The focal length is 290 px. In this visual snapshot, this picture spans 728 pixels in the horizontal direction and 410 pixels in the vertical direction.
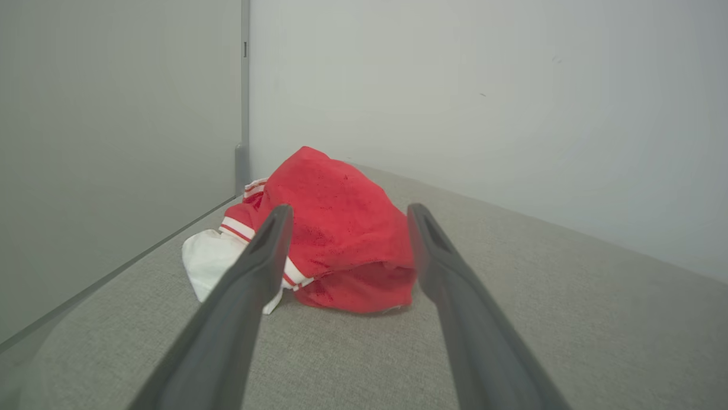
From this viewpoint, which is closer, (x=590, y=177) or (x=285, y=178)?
(x=285, y=178)

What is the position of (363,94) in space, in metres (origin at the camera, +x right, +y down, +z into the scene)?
(-0.002, -0.270, 0.696)

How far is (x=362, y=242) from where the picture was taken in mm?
231

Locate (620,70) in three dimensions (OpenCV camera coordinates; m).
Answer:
(0.474, -0.248, 0.505)

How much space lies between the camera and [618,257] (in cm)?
41.0

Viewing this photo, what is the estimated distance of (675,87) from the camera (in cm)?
48.5

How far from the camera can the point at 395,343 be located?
245 mm

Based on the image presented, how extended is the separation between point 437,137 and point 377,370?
0.554 metres

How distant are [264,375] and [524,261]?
12.35 inches

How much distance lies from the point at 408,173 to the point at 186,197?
57.6cm

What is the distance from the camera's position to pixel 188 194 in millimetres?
740

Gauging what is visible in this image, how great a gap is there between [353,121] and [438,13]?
0.990 feet

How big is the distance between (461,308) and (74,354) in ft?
1.018

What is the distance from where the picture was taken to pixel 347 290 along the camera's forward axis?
25.3 cm

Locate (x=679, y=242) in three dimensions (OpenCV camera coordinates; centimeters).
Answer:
(65.8, 7.9, 57.7)

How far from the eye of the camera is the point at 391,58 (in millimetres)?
640

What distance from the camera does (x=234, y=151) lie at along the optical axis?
33.52 inches

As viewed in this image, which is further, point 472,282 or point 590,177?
point 590,177

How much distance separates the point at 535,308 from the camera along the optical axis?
0.969 ft

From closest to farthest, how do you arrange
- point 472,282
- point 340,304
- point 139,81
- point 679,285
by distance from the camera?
point 472,282 < point 340,304 < point 679,285 < point 139,81

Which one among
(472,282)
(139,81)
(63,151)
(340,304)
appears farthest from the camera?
(139,81)

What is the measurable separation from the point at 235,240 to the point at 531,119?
0.601 m

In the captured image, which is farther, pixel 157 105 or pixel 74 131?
pixel 157 105
